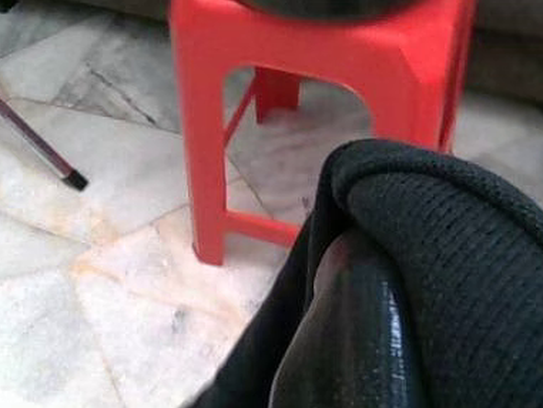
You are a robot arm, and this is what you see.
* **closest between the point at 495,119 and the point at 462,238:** the point at 462,238
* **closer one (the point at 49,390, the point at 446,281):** the point at 446,281
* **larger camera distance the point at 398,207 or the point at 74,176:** the point at 74,176
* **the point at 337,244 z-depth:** 0.074 metres
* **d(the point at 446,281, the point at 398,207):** 0.012 metres
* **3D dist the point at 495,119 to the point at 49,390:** 0.804 metres
